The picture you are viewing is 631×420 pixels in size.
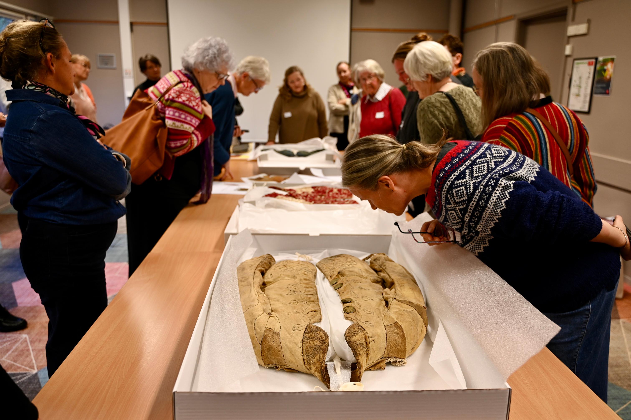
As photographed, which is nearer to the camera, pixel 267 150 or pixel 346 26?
pixel 267 150

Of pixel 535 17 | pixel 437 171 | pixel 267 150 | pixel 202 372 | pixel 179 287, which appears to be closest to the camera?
pixel 202 372

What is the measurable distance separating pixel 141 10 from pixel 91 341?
22.5 ft

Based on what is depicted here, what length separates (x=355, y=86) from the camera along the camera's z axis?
15.3 feet

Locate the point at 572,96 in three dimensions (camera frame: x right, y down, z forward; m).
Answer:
(2.27, -1.00, 4.05)

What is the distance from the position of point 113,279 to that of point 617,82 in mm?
3942

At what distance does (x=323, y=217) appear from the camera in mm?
2004

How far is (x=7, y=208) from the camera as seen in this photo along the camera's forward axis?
16.4 ft

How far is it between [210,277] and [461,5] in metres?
6.67

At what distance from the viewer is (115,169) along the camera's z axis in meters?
1.42

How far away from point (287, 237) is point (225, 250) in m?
0.33

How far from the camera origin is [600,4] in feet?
12.0

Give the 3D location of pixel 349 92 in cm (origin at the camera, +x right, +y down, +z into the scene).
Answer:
(40, -138, 544)

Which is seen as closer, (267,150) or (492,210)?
(492,210)

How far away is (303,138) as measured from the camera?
4.50 metres

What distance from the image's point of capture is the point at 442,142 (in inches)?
48.2

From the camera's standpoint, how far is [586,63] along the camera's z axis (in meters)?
3.83

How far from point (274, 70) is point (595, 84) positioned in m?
4.38

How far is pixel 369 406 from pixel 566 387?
476 millimetres

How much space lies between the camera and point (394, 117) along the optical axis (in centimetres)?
347

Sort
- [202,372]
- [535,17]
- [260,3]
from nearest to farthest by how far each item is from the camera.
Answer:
1. [202,372]
2. [535,17]
3. [260,3]

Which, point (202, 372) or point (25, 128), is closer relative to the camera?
point (202, 372)

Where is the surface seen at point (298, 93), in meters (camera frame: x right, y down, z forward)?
(-0.16, -1.10, 4.38)
